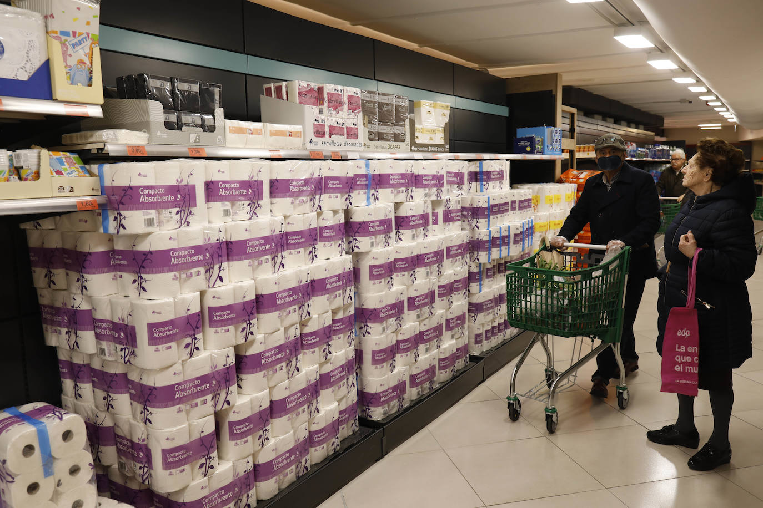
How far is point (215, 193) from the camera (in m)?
2.178
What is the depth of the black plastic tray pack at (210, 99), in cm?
235.2
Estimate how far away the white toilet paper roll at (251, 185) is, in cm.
229.5
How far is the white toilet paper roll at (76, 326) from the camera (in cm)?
213.1
